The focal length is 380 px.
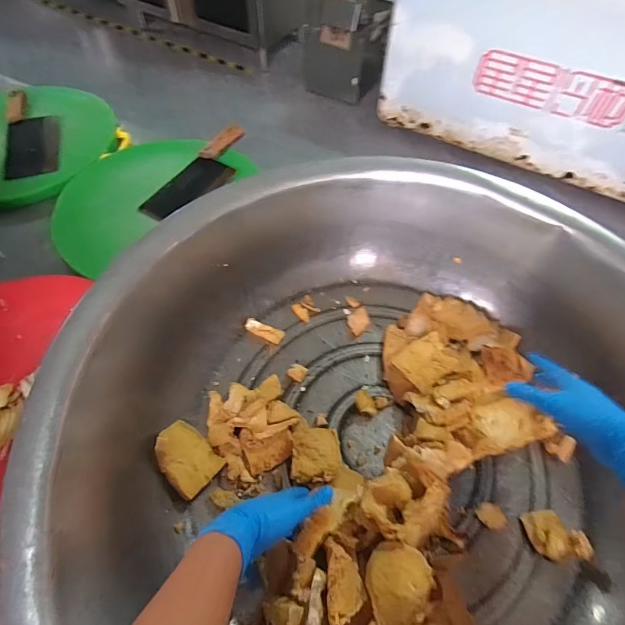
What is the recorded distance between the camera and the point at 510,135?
80.40 inches

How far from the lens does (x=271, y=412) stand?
1.727ft

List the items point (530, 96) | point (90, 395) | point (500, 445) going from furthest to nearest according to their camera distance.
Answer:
point (530, 96)
point (500, 445)
point (90, 395)

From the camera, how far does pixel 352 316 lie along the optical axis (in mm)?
637

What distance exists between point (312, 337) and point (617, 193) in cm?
222.7

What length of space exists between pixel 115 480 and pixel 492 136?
2.37 m

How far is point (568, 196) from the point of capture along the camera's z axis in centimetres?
213.6

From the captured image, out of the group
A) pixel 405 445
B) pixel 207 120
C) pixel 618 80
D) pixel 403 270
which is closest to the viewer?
pixel 405 445

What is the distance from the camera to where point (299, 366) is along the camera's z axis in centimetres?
57.3

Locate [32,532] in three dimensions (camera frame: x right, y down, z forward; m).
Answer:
(-0.235, 0.185, 0.319)

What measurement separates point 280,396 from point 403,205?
0.36 m

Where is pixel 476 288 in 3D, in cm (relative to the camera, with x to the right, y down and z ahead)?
(28.0, -4.1, 64.4)

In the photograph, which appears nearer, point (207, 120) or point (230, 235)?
point (230, 235)

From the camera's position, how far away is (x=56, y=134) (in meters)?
0.89

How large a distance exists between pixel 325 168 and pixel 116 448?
216.4cm

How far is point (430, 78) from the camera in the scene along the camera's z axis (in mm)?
2023

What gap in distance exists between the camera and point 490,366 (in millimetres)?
576

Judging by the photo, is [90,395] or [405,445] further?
[405,445]

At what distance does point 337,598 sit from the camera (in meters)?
0.37

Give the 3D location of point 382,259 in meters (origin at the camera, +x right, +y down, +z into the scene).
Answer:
(0.122, -0.093, 0.660)

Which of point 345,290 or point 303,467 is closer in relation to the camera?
point 303,467

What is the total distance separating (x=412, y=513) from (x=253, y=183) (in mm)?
473

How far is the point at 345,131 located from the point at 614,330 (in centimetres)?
216.0
